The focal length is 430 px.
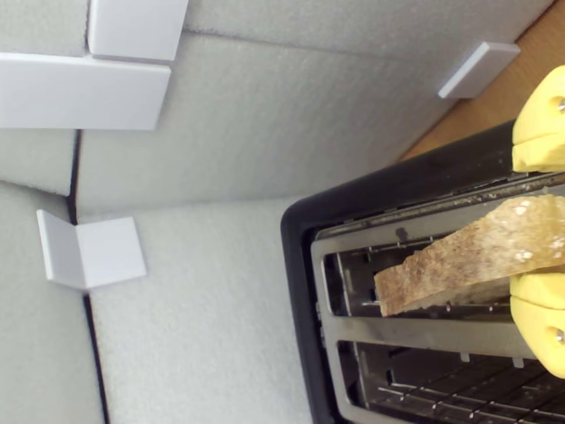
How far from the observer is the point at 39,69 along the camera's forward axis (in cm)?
29.8

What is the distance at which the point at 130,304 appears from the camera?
0.408m

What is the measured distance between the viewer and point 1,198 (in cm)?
35.5

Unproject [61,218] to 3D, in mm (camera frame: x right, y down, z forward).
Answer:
(-202, 6, 403)

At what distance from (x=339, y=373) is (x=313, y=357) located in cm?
3.1

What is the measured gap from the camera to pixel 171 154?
16.25 inches

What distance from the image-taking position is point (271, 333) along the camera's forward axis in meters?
0.453

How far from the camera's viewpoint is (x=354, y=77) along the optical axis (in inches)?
16.37

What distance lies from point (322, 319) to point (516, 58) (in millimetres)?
343

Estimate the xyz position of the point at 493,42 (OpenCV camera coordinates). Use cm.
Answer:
(20.8, -16.7, 44.3)

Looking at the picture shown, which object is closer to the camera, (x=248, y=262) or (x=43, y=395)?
(x=43, y=395)

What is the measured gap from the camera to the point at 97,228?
1.397 ft

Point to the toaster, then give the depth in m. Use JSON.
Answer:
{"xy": [303, 248], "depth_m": 0.388}

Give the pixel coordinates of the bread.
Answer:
(480,262)

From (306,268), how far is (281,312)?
106 millimetres

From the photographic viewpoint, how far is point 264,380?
42.4cm

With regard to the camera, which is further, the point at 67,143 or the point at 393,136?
the point at 393,136

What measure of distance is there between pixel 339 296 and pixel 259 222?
0.583ft
